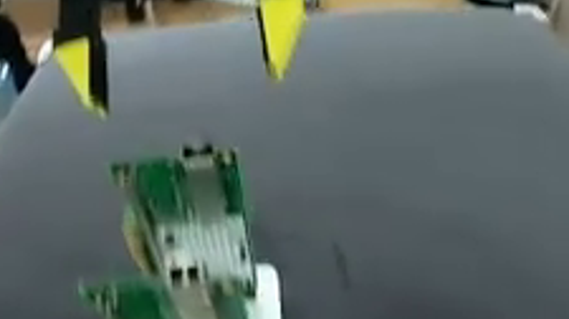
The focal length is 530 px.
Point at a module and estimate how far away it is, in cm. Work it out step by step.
Location: (183, 201)
Opposite edges: (127, 235), (246, 215)
Apparent size = sqrt((246 - 127)**2 + (235 - 215)**2) = 121 px
Real size ~ 6.7 cm
Distance = focal length * real size / apparent size = 530 * 6.7 / 121 = 29.3 cm
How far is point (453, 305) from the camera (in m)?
0.352
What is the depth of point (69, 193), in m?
0.472
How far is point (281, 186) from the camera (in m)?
0.448
